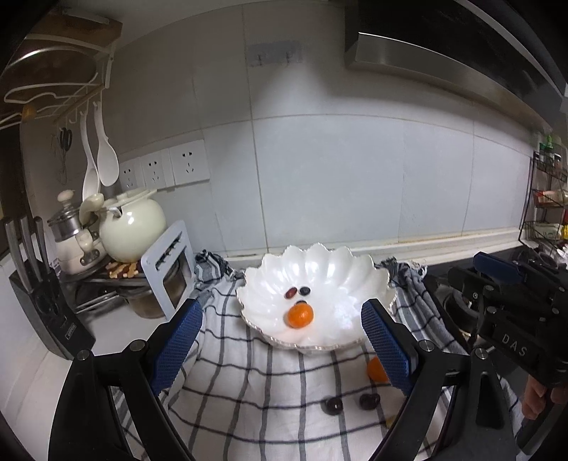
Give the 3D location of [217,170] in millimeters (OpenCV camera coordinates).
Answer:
(-138, -153, 442)

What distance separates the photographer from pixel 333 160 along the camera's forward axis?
1.418 feet

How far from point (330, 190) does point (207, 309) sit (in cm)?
36.2

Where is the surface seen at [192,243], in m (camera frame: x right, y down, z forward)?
(-0.227, 0.005, 0.524)

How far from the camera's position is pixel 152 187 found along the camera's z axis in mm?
446

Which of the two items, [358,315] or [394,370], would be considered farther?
[358,315]

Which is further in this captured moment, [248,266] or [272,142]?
[248,266]

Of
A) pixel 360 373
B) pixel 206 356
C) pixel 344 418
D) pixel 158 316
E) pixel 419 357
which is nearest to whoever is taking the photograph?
pixel 419 357

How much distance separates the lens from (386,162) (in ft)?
1.406

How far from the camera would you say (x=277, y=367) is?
0.304m

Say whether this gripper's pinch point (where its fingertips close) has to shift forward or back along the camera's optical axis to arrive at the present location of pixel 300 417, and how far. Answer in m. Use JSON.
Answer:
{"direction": "forward", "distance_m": 0.091}

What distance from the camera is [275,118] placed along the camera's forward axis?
15.47 inches

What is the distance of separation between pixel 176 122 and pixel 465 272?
537 millimetres

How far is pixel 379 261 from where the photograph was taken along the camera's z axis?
0.519m

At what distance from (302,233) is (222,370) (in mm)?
343

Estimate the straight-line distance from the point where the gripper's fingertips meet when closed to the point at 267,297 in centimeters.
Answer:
30.9

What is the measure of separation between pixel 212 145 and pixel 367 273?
1.393 ft

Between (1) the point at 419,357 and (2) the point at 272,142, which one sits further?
(2) the point at 272,142

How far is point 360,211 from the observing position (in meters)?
0.486

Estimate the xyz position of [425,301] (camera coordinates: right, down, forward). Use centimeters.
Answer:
(27.0, 11.3, 33.3)

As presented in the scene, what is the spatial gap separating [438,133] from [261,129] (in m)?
0.428

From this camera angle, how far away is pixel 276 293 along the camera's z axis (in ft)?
1.456

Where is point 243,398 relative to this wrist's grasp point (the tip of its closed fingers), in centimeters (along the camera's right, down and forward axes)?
(-5.5, 19.4, 12.2)

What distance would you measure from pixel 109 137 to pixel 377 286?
721 mm

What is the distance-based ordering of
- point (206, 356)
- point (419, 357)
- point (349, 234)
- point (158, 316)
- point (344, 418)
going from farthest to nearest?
point (349, 234)
point (158, 316)
point (206, 356)
point (344, 418)
point (419, 357)

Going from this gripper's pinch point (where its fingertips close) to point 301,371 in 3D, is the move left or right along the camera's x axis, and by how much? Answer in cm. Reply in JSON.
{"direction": "right", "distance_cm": 3.1}

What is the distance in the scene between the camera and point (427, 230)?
506mm
